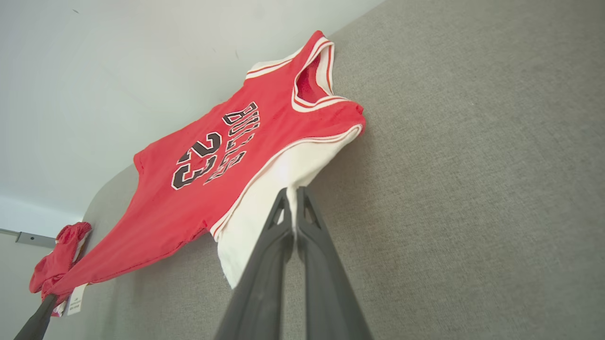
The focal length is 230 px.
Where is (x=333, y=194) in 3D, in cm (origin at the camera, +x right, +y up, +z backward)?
(3.0, -0.7, -22.7)

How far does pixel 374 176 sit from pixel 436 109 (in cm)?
8.5

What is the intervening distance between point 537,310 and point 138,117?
2.698ft

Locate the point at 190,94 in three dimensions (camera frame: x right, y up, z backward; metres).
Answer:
(-0.289, 0.237, -0.589)

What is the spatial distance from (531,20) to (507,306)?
26.0 cm

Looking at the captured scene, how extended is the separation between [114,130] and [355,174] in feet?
2.459

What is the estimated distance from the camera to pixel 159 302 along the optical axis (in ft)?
0.968

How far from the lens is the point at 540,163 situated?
0.162 m

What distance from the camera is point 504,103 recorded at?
0.188 meters

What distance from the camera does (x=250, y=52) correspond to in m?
0.518

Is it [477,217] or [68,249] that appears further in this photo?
[68,249]

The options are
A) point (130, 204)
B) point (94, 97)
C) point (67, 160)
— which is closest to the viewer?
point (130, 204)

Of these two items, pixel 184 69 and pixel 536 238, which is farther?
pixel 184 69

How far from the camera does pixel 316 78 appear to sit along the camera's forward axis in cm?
30.4

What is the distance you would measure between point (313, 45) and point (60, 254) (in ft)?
2.027

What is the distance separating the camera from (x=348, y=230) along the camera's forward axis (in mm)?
209

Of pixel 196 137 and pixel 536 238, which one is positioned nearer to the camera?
pixel 536 238

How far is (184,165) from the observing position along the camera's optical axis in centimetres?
37.5

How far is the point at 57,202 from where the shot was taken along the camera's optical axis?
930mm

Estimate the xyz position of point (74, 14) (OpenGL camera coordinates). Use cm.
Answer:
(-43.8, 33.1, -41.3)

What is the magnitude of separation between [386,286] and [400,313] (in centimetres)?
2.0

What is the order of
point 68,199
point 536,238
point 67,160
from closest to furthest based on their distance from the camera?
point 536,238 < point 67,160 < point 68,199

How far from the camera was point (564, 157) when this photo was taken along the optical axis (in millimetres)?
156
